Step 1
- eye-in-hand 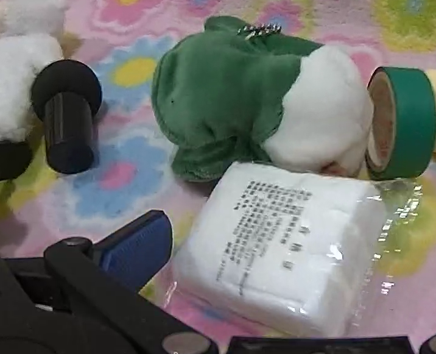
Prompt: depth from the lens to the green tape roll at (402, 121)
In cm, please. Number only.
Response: 15.9

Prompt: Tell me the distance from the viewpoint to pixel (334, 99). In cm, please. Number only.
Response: 15.6

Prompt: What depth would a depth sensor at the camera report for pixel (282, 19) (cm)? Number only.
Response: 26.2

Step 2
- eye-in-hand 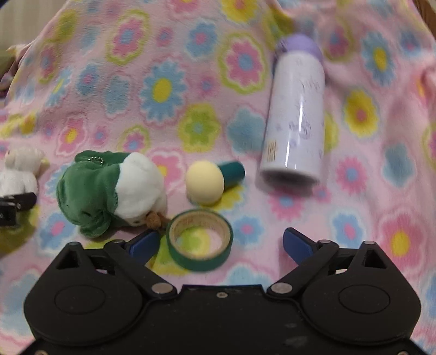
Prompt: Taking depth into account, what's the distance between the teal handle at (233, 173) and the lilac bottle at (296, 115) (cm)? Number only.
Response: 8.2

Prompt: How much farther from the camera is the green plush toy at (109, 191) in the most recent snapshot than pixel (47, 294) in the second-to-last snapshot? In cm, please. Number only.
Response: 2.9

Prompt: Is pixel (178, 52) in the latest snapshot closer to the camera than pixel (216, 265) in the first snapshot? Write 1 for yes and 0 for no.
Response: 0

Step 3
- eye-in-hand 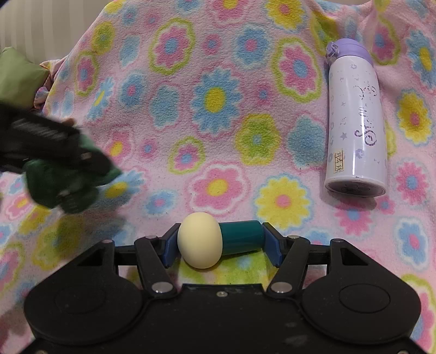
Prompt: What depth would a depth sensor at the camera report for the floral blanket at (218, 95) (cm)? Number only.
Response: 21.7

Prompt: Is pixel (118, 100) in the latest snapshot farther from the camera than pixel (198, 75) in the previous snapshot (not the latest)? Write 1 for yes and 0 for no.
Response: 1

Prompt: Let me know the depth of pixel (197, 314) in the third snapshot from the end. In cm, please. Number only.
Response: 15.5

